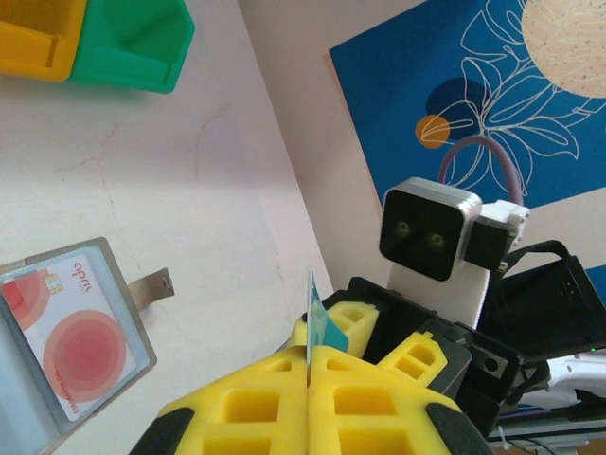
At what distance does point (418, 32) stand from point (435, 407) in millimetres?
751

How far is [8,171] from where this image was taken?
22.8 centimetres

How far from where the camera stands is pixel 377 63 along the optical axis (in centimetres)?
70.4

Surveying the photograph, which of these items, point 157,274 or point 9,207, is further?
point 157,274

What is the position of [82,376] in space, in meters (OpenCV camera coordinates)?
(-0.132, 0.090, 0.220)

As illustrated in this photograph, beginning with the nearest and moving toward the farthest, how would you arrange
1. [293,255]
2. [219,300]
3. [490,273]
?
[490,273] → [219,300] → [293,255]

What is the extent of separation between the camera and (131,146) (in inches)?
13.06

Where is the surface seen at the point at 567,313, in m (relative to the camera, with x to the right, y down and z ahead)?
(0.152, 0.050, 0.211)

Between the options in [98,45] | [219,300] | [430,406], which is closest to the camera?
[430,406]

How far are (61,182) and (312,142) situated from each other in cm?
54.4

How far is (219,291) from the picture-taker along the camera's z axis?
0.382 m

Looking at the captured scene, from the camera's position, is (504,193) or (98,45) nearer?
(98,45)

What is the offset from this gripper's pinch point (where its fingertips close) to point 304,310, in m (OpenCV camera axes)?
(0.000, 0.089, 0.459)

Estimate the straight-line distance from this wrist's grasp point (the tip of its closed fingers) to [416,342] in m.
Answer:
0.084

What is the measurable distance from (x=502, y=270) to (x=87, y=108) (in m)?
0.319

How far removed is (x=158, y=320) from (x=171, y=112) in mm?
230

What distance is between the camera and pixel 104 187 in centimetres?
29.2

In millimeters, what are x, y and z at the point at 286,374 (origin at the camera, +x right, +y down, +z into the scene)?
(-3, 30, 75)

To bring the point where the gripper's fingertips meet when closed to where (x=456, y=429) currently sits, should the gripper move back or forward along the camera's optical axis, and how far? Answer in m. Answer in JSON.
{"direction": "back", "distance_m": 0.037}

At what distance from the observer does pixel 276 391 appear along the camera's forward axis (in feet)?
0.232

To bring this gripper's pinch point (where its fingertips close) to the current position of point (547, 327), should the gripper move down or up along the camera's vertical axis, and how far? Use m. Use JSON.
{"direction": "down", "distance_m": 0.024}

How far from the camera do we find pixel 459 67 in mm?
660

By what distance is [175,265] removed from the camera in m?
0.336

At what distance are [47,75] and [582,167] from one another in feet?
2.365

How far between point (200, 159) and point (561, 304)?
14.32 inches

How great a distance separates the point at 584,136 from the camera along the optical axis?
0.599 metres

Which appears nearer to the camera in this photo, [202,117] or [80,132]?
[80,132]
